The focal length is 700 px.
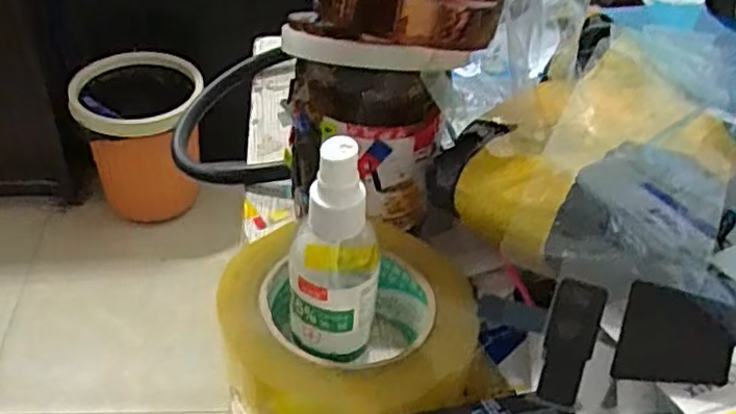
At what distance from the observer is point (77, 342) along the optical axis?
128.4 centimetres

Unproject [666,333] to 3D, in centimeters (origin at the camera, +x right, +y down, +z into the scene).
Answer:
(11.0, 4.8, 27.2)

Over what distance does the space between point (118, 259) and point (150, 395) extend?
38.9 cm

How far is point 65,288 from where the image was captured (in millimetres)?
1386

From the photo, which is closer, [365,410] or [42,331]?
[365,410]

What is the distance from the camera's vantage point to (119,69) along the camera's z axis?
1.579 meters

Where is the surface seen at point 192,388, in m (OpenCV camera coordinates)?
(-0.315, 0.326, 1.207)

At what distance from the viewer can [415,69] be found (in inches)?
13.28

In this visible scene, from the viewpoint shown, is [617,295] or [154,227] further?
[154,227]

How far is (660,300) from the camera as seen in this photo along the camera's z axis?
279 millimetres

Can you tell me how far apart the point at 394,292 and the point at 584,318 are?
11.5 centimetres

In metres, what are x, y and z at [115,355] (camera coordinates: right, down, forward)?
(-0.484, 0.284, 1.278)

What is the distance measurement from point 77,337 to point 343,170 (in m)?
1.199

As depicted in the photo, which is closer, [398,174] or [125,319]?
[398,174]

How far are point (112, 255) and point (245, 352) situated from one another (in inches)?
50.83

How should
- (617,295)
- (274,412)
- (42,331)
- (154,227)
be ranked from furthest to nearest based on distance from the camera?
(154,227) → (42,331) → (274,412) → (617,295)

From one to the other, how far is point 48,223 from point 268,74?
1.144m

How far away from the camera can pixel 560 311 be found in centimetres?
28.1

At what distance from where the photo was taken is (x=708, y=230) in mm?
298

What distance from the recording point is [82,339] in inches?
50.84

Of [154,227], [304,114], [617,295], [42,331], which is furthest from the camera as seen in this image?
[154,227]

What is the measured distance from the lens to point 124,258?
1.487 m

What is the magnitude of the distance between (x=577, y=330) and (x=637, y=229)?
0.053 m
